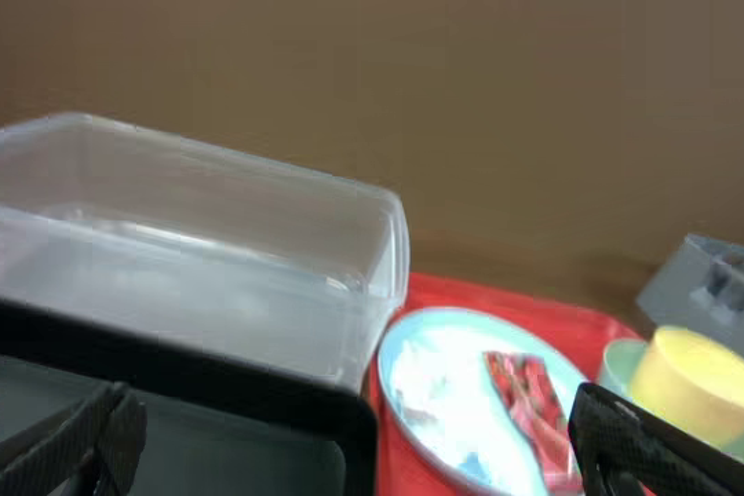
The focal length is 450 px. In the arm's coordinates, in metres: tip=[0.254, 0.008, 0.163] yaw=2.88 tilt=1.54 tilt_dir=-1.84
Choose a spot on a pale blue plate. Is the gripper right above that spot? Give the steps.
Pale blue plate: pixel (469, 440)
Going straight down, the gripper lands: below the picture
Gap right in the picture ≈ 0.122 m
Gap up in the picture ≈ 0.147 m
Picture right, in the arm's axes = (cos(yaw), sin(yaw)) = (cos(2.88), sin(2.88)) = (-0.966, 0.259)
Picture up, in the arm's axes = (-sin(yaw), cos(yaw)) = (-0.259, -0.966)
Move = gap right · picture right + gap up · picture up = 0.122 · (-0.966, 0.259) + 0.147 · (-0.259, -0.966) = (-0.156, -0.110) m
Target = tip + move = (0.254, 0.008) + (-0.156, -0.110) = (0.098, -0.102) m
Length of the move = √((-0.156)² + (-0.110)²) = 0.191 m
Lined up (within 0.02 m)? 0.191 ≥ 0.02, so no
